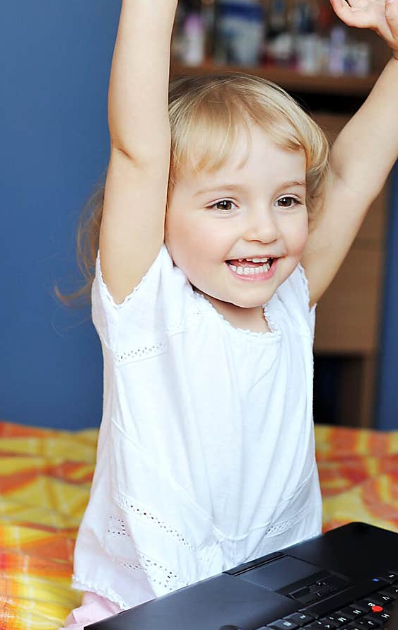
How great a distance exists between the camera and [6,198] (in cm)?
214

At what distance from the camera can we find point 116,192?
1013mm

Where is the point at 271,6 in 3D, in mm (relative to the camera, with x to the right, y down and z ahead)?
(178, -758, 2600)

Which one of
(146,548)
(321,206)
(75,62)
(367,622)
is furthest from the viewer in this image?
(75,62)

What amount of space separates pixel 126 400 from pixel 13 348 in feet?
3.90

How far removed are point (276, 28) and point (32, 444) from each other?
123 centimetres

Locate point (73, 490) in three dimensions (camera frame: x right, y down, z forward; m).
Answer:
(-0.19, 0.27, 1.57)

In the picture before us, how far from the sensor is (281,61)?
246 centimetres

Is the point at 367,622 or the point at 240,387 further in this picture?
the point at 240,387

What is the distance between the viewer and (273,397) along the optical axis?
1115 mm

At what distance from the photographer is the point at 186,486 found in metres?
1.05

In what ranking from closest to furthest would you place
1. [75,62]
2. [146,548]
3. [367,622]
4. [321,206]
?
[367,622] < [146,548] < [321,206] < [75,62]

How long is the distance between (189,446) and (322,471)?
0.74 meters

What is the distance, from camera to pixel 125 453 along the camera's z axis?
1.04 meters

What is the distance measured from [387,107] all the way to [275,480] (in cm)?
47

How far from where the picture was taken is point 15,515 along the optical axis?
146cm

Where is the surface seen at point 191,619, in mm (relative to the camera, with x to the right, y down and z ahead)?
(-6, 253, 860)

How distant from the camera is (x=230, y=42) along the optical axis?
8.07 ft

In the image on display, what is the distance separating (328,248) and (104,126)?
0.99 m

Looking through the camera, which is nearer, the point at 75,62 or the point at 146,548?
the point at 146,548

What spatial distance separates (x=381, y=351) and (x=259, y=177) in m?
1.49

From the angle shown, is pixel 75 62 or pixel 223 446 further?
pixel 75 62

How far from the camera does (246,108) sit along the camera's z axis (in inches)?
42.1
